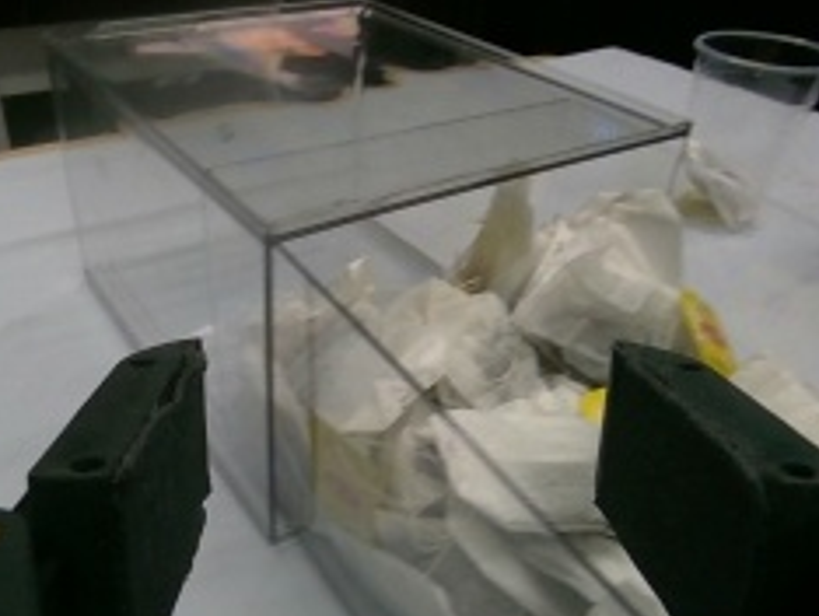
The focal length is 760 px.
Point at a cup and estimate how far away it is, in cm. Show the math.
Position in the image: (761, 71)
Edges: (691, 91), (789, 146)
Span in pixels = sqrt((789 - 691)^2 + (146 - 91)^2) = 112 px
Actual span ≈ 5.7 cm
Depth = focal length * actual span / span in pixels = 760 * 5.7 / 112 = 38.7 cm
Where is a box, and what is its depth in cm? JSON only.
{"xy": [376, 208], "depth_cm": 18.9}
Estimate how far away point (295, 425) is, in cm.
21.0
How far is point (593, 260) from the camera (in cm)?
23.0
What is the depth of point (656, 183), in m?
0.250
